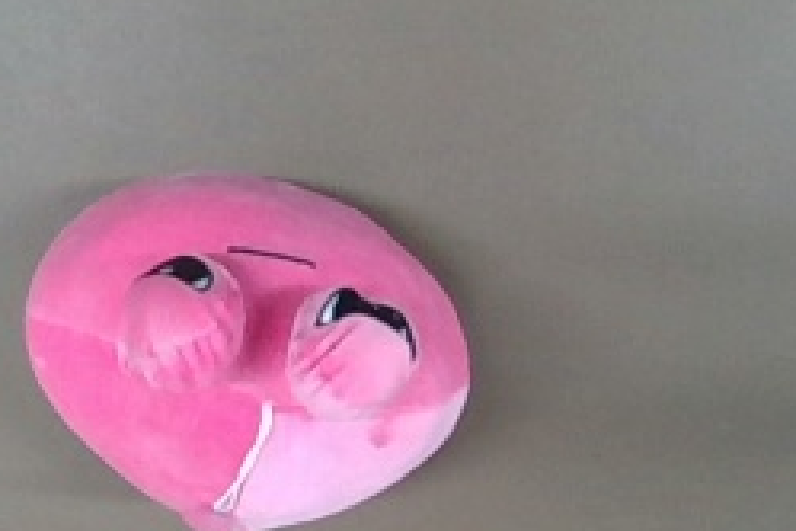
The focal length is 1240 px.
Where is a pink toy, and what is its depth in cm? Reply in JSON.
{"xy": [234, 337], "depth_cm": 44.0}
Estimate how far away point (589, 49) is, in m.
0.60
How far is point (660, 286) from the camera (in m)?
0.61
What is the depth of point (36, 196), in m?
0.61
